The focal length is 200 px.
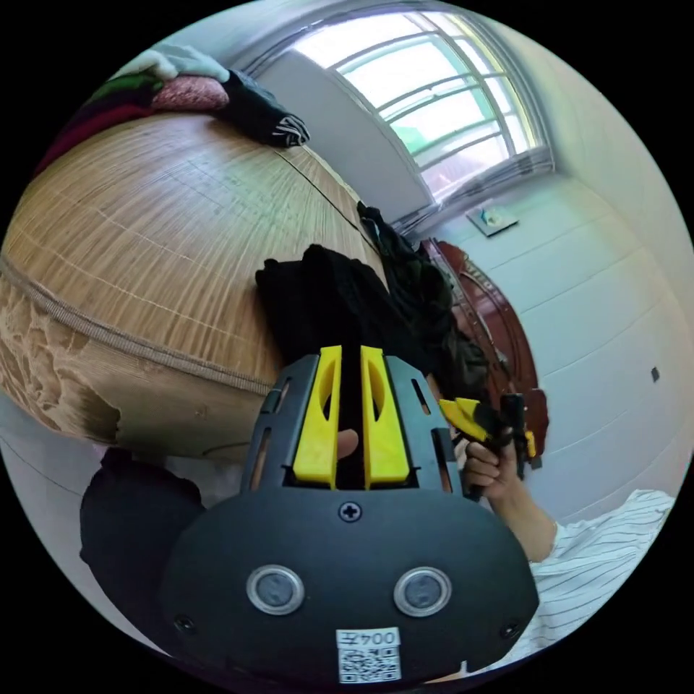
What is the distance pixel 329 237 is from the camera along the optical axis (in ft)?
1.974

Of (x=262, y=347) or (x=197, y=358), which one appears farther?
(x=262, y=347)

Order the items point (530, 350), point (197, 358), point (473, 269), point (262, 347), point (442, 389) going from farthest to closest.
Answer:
1. point (473, 269)
2. point (530, 350)
3. point (442, 389)
4. point (262, 347)
5. point (197, 358)

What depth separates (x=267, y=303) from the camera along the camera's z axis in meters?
0.275

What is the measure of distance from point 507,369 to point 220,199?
7.136ft

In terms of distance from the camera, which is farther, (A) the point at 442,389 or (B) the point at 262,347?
(A) the point at 442,389

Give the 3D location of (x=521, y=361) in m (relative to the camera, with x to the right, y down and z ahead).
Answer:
(1.636, 0.063, 1.558)

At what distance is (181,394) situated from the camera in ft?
0.546

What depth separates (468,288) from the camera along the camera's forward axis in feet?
7.063

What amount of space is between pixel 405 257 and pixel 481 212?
8.672 feet

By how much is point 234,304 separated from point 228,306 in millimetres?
11

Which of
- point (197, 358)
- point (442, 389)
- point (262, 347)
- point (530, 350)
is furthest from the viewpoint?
point (530, 350)

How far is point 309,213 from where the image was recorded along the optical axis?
1.829 feet

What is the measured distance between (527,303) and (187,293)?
2.680 m

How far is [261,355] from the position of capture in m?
0.251

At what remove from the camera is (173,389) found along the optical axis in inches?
6.25

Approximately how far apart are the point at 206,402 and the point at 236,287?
0.535 ft

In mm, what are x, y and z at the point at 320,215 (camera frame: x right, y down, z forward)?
(-117, -506, 631)

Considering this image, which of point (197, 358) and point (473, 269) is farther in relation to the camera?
point (473, 269)

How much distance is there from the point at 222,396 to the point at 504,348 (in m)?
2.240

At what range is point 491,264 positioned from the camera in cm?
212.0

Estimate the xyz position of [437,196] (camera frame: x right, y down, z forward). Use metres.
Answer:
(1.394, -2.612, 2.573)

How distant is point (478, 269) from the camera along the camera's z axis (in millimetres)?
2176
